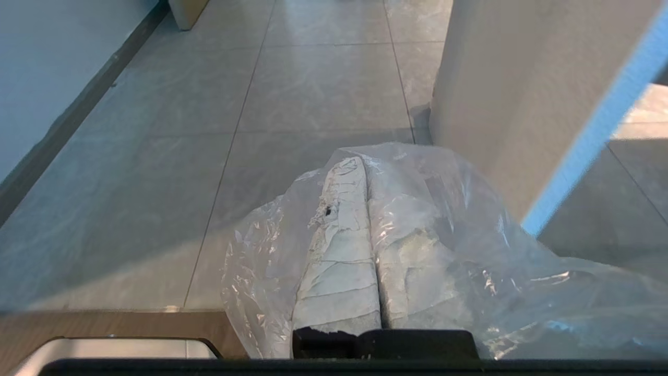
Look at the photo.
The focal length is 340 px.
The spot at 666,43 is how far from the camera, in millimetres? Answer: Approximately 316 millimetres
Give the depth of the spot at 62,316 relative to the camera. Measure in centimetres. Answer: Approximately 76.4 centimetres
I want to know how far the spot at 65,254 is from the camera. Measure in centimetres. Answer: Approximately 86.9 centimetres
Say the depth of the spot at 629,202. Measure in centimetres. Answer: Approximately 91.2 centimetres
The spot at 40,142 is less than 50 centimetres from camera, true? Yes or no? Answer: No
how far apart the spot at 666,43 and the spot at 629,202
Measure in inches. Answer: Approximately 31.4 inches
